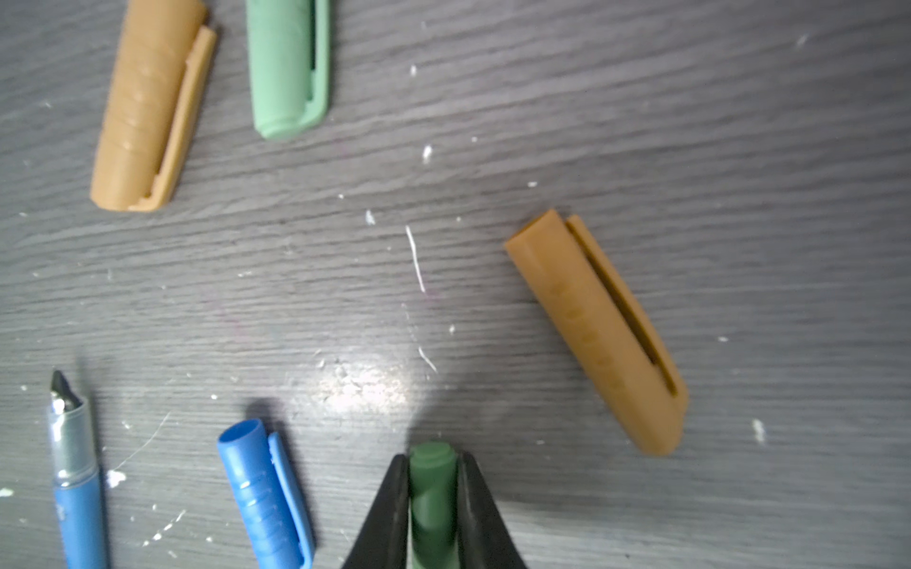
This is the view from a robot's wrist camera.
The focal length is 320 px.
Input: Quick check: width of the tan cap at [586, 299]?
Output: Around 0.7 inches
Input: how long is the tan cap at [586, 299]
Output: Around 2.2 inches
Input: What's the depth to the tan cap at [586, 299]?
Output: Around 2.7 inches
Input: How far away does the pale green pen sit from the point where this was shot?
Output: Around 2.7 inches
Input: The blue cap at [261, 475] is how far from the camera?
Output: Around 4.0 inches
